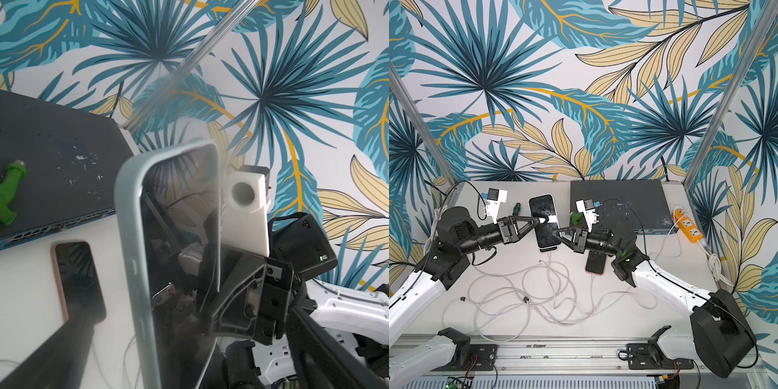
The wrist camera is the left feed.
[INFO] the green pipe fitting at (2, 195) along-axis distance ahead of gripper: 0.219 m
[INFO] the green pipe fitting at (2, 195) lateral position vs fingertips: left 0.270 m
